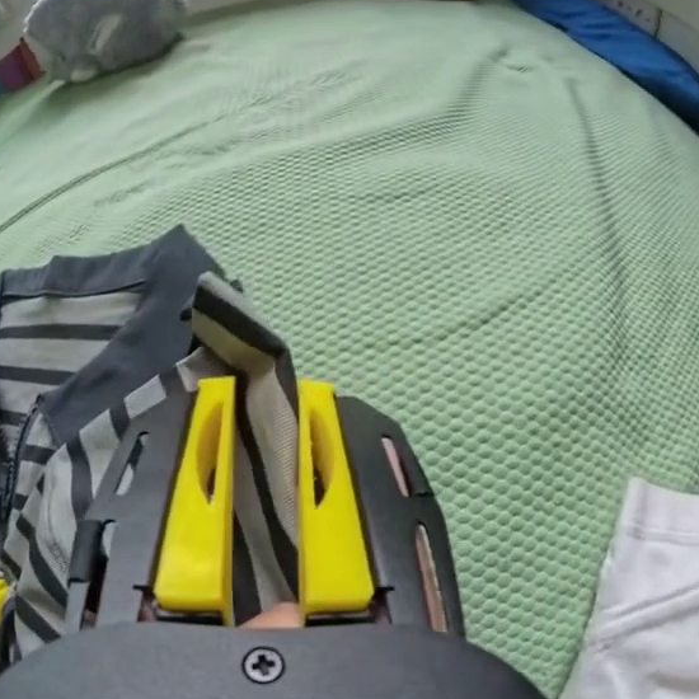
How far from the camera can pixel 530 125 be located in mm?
339

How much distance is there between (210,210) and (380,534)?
0.922 feet

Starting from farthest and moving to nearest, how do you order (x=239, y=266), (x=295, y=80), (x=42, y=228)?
(x=295, y=80)
(x=42, y=228)
(x=239, y=266)

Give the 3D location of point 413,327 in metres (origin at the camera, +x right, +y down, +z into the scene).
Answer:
(0.038, -0.013, 0.211)

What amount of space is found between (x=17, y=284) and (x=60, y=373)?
132 millimetres

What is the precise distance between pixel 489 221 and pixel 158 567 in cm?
28.3

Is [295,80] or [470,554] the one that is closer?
[470,554]

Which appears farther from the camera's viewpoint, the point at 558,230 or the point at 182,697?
the point at 558,230

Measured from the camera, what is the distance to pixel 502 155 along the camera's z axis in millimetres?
304

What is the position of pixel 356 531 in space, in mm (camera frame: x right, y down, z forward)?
(3, 38, 69)

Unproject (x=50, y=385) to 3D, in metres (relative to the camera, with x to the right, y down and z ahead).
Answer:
(-0.224, 0.021, 0.205)

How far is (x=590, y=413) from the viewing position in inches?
7.21

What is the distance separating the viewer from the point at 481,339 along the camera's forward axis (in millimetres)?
205

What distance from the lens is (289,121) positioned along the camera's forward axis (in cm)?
35.3

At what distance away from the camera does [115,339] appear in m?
0.210

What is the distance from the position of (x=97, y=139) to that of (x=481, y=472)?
0.636 metres

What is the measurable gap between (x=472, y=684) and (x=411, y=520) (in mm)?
37

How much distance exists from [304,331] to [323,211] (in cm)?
10.6

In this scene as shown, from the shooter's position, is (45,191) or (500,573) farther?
(45,191)

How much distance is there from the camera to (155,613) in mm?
47

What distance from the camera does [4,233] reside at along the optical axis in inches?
12.07

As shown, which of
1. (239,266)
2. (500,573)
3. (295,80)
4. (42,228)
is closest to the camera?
(500,573)

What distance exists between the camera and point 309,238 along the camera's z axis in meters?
0.249
